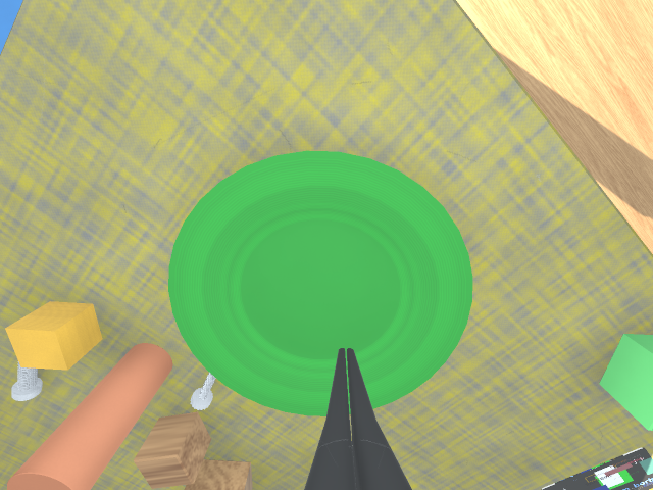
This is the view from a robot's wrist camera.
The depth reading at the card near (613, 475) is 9.5in.
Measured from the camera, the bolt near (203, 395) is 8.2in away.
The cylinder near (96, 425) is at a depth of 5.9in.
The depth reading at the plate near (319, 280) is 7.1in.
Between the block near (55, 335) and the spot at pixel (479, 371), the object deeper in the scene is the spot at pixel (479, 371).
